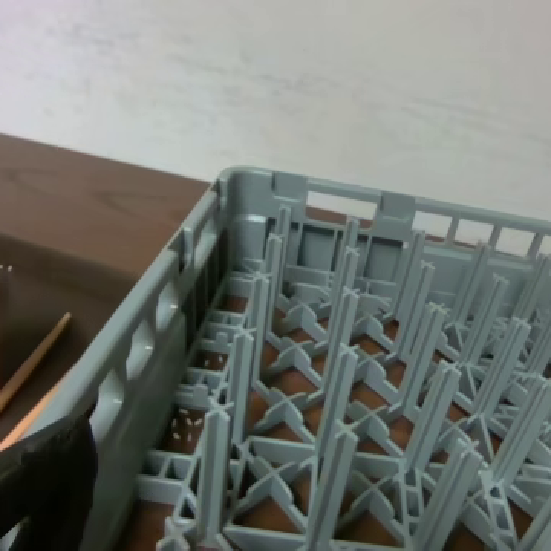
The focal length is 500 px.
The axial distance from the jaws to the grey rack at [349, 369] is 5.3 inches.
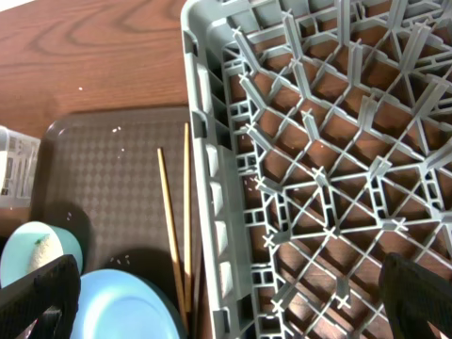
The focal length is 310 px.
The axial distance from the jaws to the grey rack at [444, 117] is 9.0 inches.
